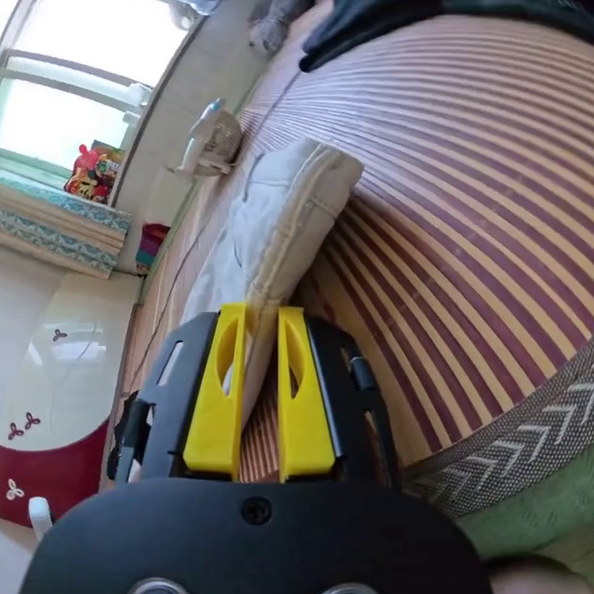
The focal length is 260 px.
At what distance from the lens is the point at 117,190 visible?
74.86 inches

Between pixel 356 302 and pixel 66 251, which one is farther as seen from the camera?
pixel 66 251

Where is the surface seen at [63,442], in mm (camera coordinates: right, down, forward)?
(-1382, 884, 1025)

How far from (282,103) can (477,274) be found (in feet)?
2.454

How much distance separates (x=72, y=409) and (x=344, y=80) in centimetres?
207.4

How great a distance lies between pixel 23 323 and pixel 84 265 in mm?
857

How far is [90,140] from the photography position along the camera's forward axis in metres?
1.769

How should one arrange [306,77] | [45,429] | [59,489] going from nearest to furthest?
[306,77] → [59,489] → [45,429]

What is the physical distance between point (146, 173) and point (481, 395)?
253.3 cm

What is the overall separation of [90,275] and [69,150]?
1.342m

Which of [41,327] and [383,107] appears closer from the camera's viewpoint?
[383,107]

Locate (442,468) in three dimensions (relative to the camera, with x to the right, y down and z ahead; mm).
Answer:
(89, 98, 124)

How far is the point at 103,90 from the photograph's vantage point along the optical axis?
151.1 centimetres

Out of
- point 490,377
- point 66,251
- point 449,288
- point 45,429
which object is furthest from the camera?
point 66,251

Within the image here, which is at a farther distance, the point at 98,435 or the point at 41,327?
the point at 41,327

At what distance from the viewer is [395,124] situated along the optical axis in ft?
0.793

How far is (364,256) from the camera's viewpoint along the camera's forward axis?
236 mm

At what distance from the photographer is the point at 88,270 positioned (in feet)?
6.803

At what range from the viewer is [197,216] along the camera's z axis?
3.820ft

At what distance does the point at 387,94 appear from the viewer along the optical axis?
10.46 inches

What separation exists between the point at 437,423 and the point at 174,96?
2.434 meters

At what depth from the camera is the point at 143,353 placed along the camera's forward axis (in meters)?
1.349

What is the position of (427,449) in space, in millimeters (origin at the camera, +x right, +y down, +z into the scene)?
(83, 92, 137)
